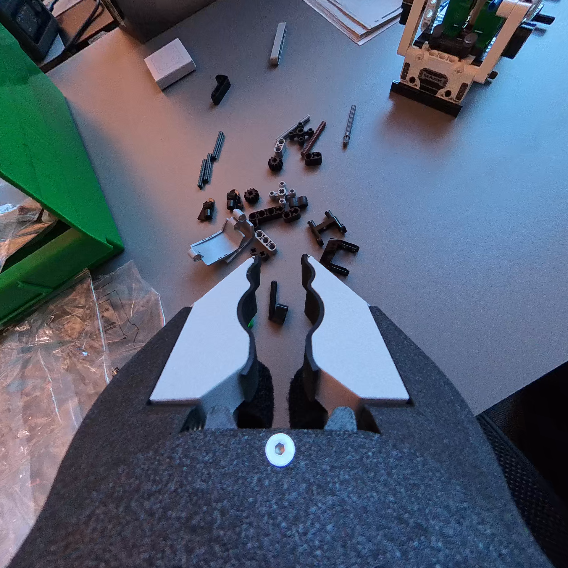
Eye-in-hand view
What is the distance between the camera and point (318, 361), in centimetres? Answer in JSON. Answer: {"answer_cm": 7.3}
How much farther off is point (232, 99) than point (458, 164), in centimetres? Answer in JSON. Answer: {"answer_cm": 6.3}
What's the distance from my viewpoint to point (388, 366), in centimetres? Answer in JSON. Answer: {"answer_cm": 7.2}
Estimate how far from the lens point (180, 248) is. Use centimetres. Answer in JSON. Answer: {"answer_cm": 21.6}
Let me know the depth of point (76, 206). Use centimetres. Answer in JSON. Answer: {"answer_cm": 18.4}
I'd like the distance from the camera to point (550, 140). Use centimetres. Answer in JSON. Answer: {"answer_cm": 18.2}
